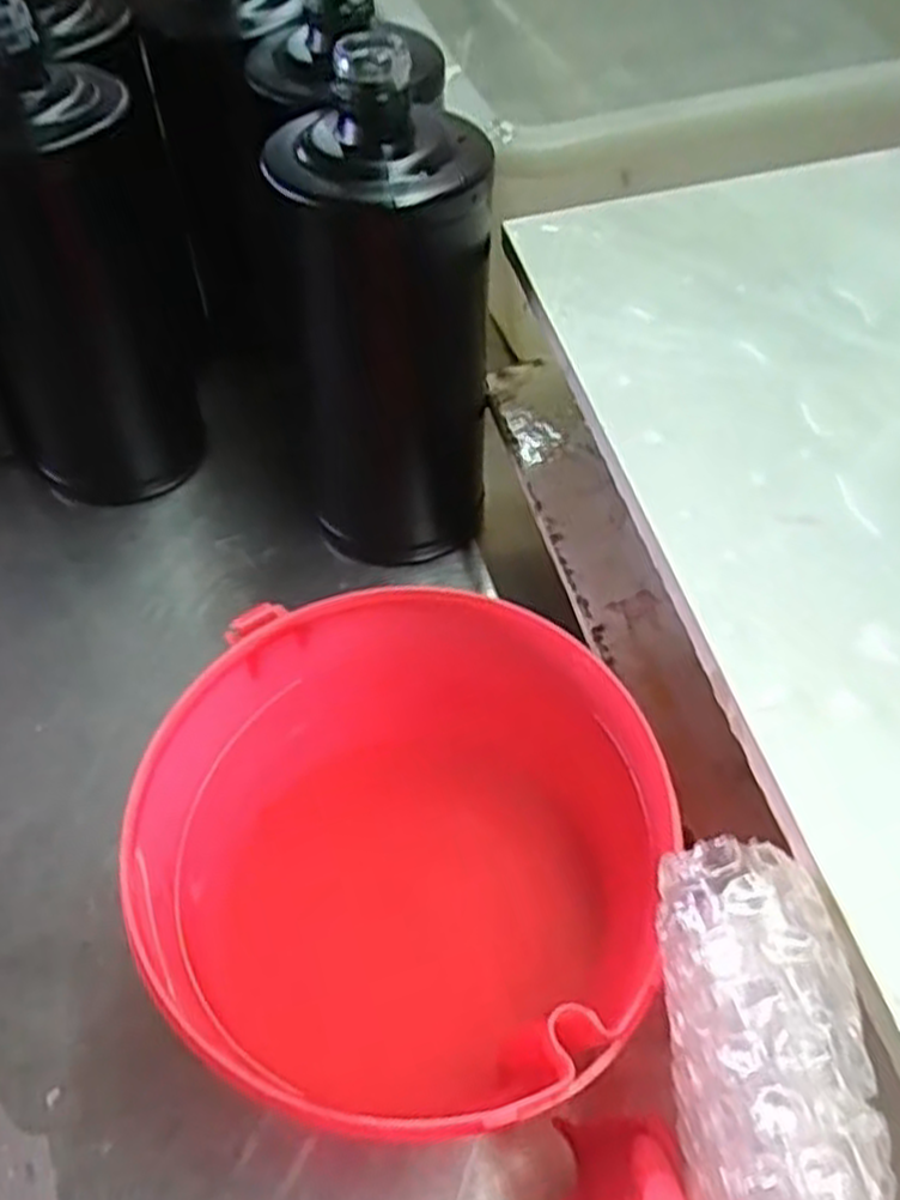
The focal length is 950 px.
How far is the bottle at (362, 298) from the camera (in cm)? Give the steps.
Edges: (355, 33), (442, 557)
True span ≈ 21.3 cm
Span in pixels = sqrt((442 - 355)^2 + (557 - 33)^2) = 531 px
Depth = focal length * true span / span in pixels = 950 * 21.3 / 531 = 38.1 cm
